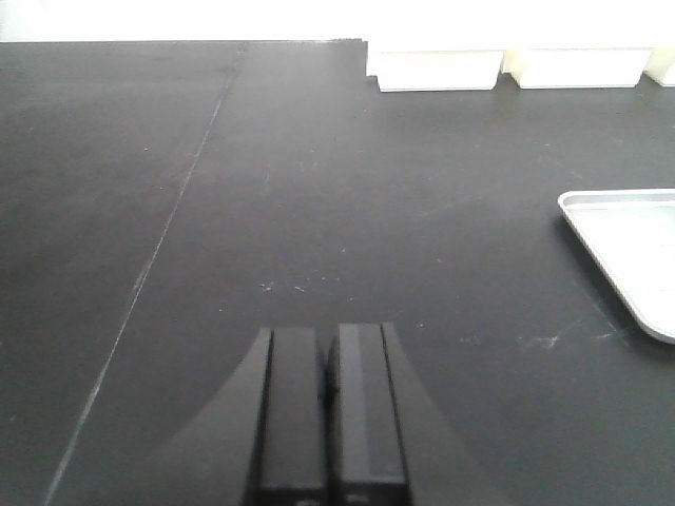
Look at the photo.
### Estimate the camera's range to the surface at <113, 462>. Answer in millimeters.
Around 242 mm.

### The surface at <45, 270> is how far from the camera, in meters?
Maybe 0.352 m.

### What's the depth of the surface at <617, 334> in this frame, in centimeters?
The camera is 29.8 cm from the surface at <617, 334>.

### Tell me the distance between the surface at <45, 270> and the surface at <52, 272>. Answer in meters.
About 0.005 m, straight-line.

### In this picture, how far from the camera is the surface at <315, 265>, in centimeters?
That's 35.3 cm.

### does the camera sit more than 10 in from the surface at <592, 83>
yes

